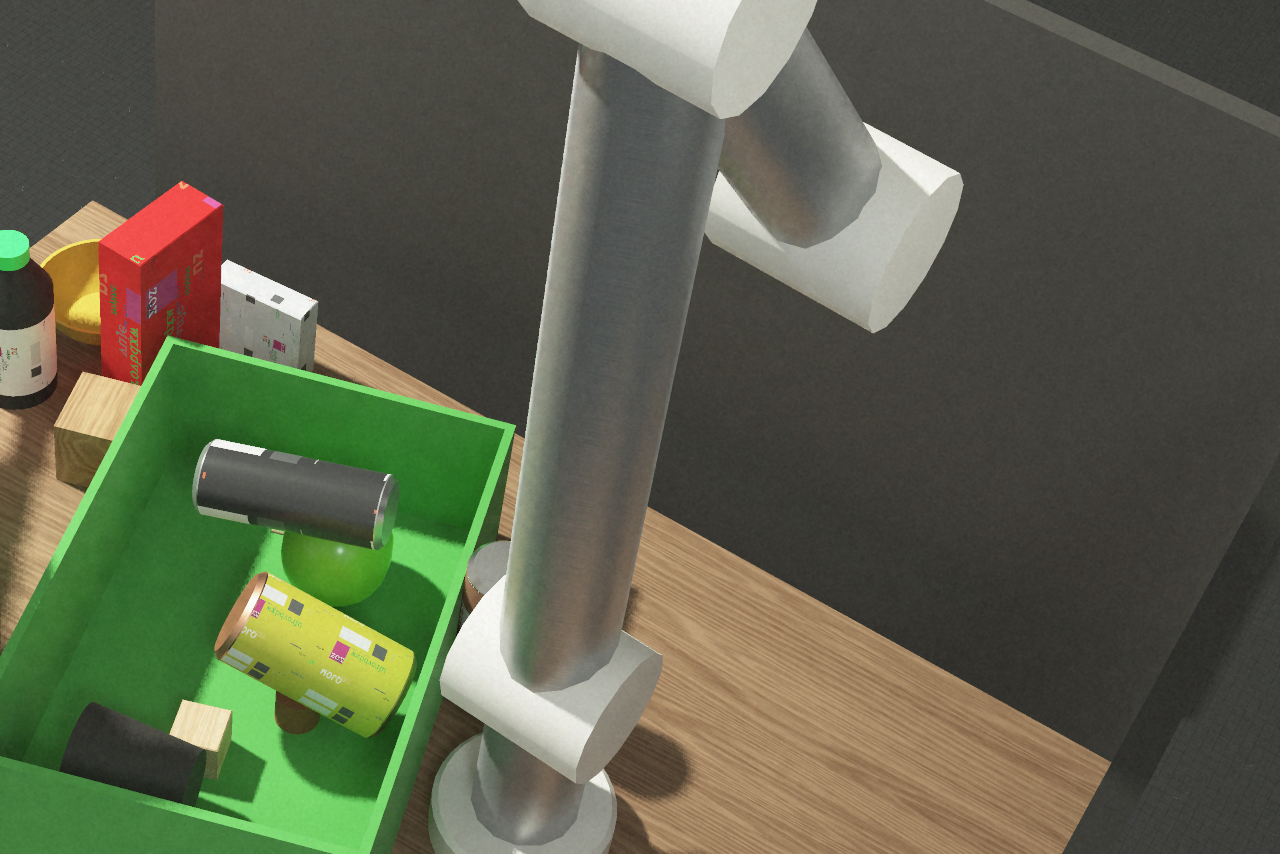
estimated depth of the can at column 295, row 494:
151 cm
the can at column 295, row 494–the box at column 160, row 281 distance:
21 cm
distance from the cup at column 133, row 756 to pixel column 172, row 98:
68 cm
the cup at column 133, row 756 distance from lens:
141 cm
estimated depth of the box at column 160, row 281:
160 cm
pixel column 316, row 561 / pixel column 66, row 478 distance:
23 cm
pixel column 419, row 143 → pixel column 632, row 623 length:
42 cm
